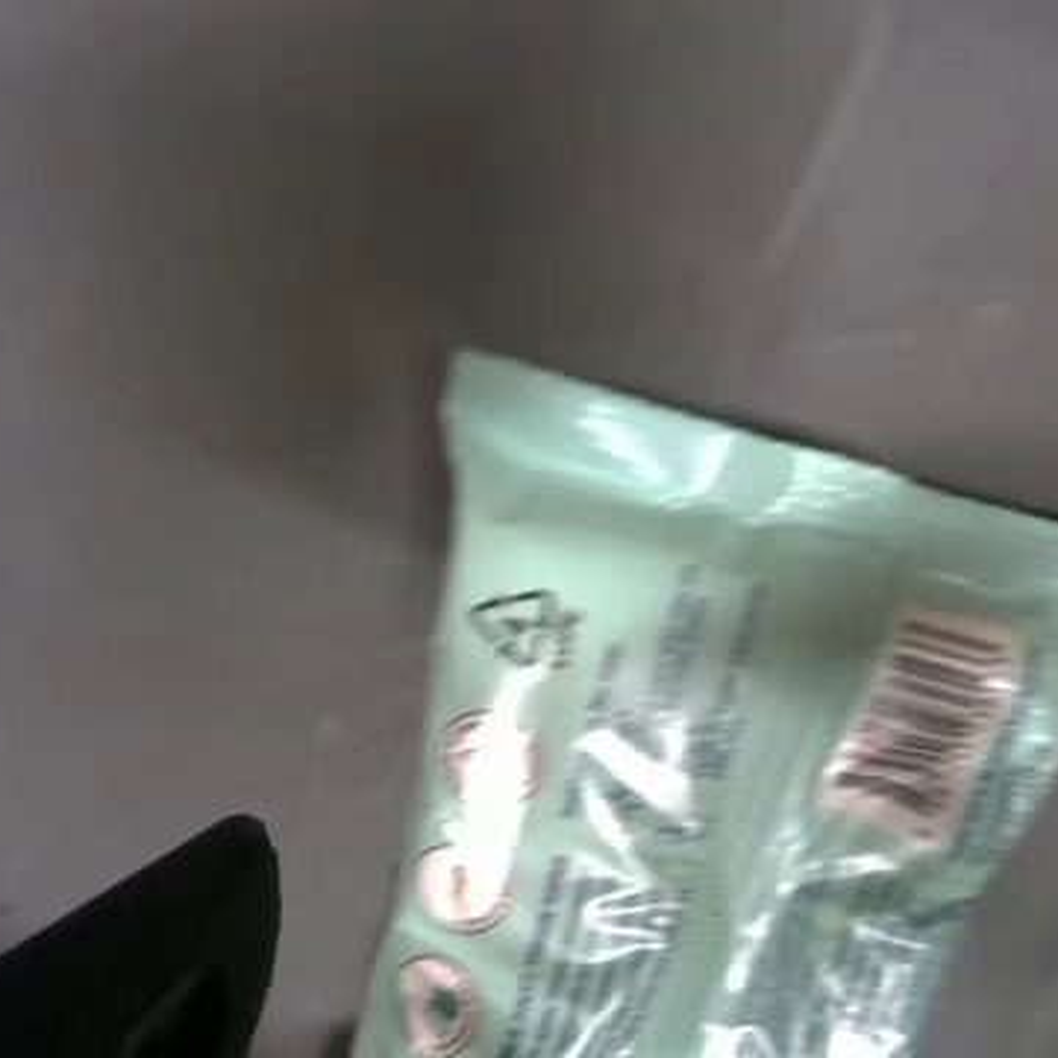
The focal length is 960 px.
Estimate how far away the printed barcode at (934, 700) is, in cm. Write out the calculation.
Real size ≈ 3.1 cm
Opposite edges: (878, 826), (972, 617)
Apparent size = √((972 − 878)² + (826 − 617)²) = 229 px
Depth = focal length × real size ÷ apparent size = 960 × 3.1 ÷ 229 = 13.0 cm
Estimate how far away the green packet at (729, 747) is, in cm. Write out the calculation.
Real size ≈ 8.5 cm
Opposite edges: (429, 706), (1044, 791)
Apparent size = √((1044 − 429)² + (791 − 706)²) = 621 px
Depth = focal length × real size ÷ apparent size = 960 × 8.5 ÷ 621 = 13.1 cm
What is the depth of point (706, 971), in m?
0.132
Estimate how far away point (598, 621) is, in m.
0.126
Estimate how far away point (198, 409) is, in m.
0.126
